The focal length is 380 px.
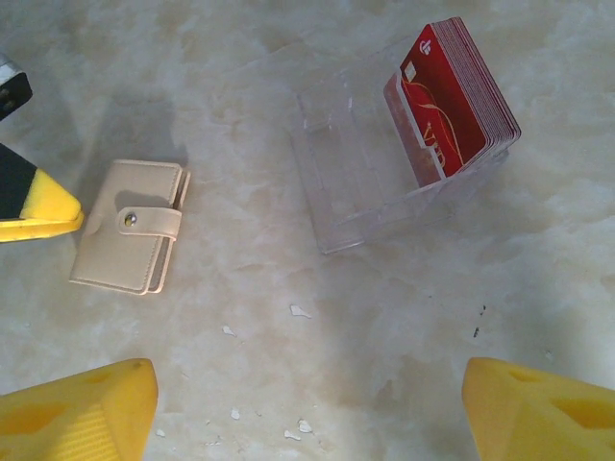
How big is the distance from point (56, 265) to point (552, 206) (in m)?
0.384

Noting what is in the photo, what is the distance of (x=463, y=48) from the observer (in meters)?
0.203

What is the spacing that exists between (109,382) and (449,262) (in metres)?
0.216

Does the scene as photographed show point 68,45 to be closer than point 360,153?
No

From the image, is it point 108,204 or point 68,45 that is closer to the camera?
point 108,204

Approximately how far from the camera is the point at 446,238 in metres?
0.251

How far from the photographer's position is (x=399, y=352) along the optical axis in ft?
0.774

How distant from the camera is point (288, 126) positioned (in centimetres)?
30.9

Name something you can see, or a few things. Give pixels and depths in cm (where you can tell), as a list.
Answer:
- credit cards (452, 96): 20.4 cm
- clear plastic stand (356, 182)

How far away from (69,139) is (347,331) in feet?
1.063

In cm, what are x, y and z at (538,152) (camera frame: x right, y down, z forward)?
(15.7, -5.6, 25.5)

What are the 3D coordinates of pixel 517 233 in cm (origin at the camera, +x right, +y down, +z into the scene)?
(13.5, 0.0, 24.2)

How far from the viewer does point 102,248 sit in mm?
290

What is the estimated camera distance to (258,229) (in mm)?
287

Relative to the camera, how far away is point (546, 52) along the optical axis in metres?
0.276

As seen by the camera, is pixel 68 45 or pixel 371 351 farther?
pixel 68 45

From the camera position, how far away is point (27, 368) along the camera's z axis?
0.969ft

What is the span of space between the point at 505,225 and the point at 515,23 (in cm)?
16.7
